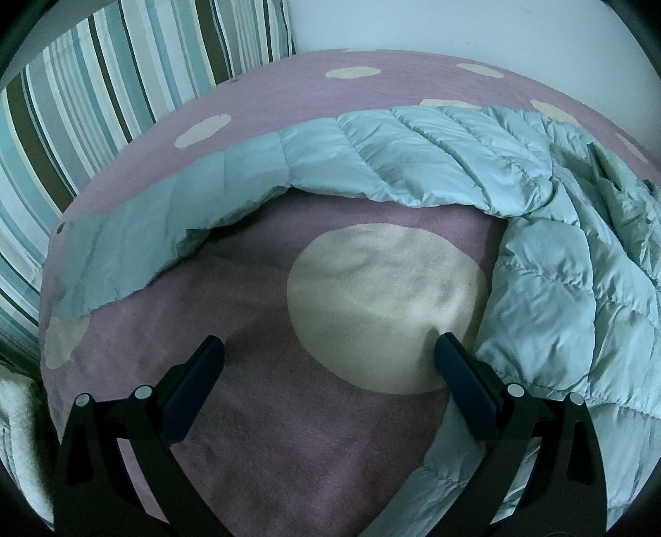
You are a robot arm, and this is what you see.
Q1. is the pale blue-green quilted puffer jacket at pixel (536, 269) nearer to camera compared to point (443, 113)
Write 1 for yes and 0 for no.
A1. 1

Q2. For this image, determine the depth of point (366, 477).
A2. 0.072 m, roughly.

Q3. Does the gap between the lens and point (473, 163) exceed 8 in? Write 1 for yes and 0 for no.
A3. 0

